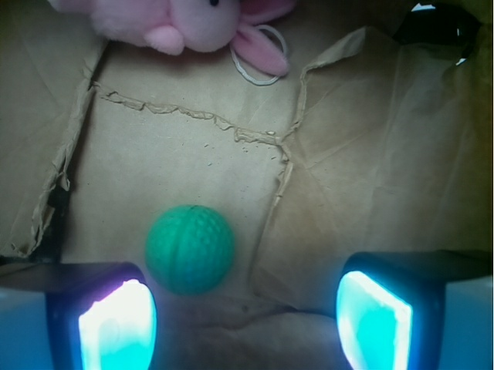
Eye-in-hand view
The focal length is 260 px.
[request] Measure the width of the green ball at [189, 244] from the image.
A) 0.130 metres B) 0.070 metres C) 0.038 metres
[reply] C
